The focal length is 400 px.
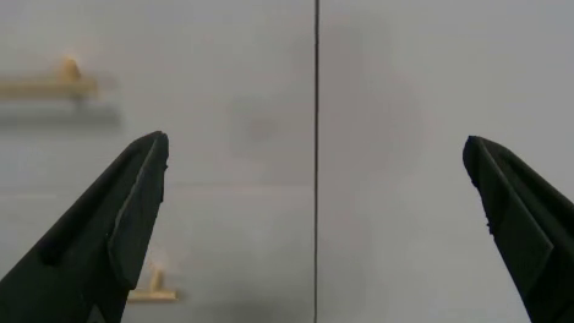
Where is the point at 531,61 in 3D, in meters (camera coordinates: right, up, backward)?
(0.175, 0.072, -0.283)

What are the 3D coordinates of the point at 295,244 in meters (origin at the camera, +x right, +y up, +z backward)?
(0.008, -0.086, -0.421)

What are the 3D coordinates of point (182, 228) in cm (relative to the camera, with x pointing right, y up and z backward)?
(-10.4, -6.6, -39.9)

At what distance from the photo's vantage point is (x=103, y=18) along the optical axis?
252 millimetres

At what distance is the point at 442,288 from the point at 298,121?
0.314m

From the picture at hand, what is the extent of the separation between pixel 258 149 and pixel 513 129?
0.687ft

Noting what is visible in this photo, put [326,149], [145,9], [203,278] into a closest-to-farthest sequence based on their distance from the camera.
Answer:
[145,9]
[326,149]
[203,278]

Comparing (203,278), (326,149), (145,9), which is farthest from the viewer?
(203,278)

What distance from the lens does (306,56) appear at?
0.913 ft

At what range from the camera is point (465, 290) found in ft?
1.630

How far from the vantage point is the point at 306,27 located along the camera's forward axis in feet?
0.864

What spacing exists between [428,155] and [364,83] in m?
0.096

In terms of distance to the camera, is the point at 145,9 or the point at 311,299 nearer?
the point at 145,9

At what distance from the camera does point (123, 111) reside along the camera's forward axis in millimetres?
304

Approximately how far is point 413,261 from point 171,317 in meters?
0.320

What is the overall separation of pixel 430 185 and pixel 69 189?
32.7 cm

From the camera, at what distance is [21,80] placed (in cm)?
28.1

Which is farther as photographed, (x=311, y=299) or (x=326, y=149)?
(x=311, y=299)

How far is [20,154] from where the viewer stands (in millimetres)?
328

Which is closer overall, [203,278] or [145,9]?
[145,9]

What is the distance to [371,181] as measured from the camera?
1.190 feet

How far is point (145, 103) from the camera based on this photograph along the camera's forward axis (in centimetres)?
29.9

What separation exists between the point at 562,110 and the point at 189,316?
0.476 meters
